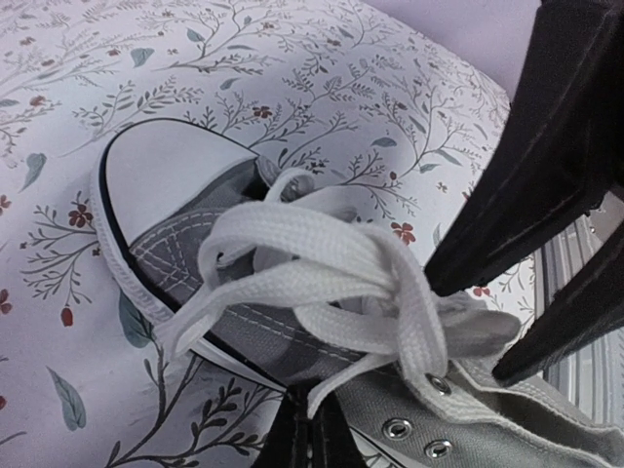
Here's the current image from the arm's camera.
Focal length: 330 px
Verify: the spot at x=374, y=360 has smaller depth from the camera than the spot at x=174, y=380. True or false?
True
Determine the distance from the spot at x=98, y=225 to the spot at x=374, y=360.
Approximately 10.4 centimeters
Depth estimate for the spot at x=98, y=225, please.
Approximately 10.7 centimeters
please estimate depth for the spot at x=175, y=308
Approximately 10.1 centimeters
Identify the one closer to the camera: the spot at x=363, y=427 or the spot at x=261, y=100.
The spot at x=363, y=427
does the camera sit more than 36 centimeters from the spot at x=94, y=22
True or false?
False
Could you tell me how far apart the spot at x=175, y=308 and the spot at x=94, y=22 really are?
Approximately 29.8 centimeters
